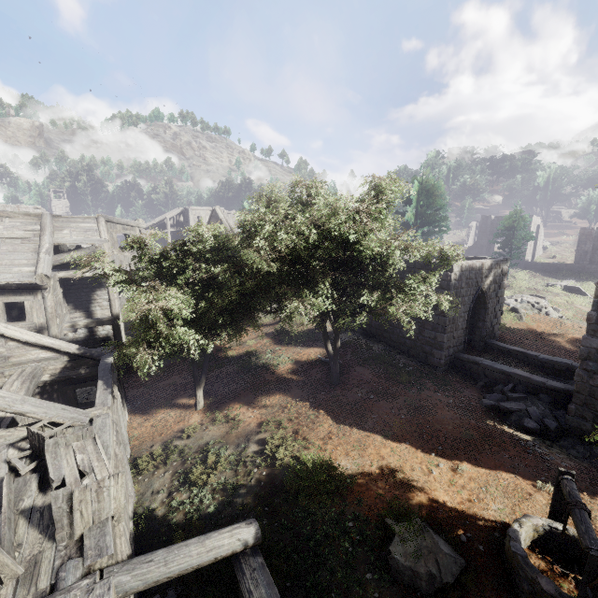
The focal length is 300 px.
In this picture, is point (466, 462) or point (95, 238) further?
point (95, 238)

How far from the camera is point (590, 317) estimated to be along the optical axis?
32.2ft

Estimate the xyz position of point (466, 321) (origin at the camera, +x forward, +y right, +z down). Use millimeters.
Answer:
(15070, 8454, 1154)

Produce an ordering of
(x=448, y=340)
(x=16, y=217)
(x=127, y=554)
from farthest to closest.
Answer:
1. (x=16, y=217)
2. (x=448, y=340)
3. (x=127, y=554)

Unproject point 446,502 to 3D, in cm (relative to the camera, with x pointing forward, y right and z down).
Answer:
(792, 390, 538)

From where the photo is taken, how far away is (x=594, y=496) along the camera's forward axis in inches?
312

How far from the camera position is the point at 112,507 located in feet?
17.5

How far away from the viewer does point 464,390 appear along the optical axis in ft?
42.9

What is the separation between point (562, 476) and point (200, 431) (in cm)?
1092

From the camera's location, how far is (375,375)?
13492 millimetres

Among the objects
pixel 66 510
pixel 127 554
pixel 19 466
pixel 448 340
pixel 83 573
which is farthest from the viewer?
pixel 448 340

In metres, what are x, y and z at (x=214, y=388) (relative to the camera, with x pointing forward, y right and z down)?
(14.41, -4.08, 4.30)

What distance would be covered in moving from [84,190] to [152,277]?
276ft

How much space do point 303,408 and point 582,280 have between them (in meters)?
38.9

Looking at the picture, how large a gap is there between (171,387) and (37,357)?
19.7 feet

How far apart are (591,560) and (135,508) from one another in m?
10.7

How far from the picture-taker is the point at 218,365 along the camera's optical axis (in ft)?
56.7

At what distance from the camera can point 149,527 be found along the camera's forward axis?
8367mm

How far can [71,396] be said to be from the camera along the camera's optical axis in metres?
11.7

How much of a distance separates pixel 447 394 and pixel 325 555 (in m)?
7.95

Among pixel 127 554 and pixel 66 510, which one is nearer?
pixel 66 510

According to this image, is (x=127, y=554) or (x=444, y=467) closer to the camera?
(x=127, y=554)

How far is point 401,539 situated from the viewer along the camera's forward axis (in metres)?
6.71
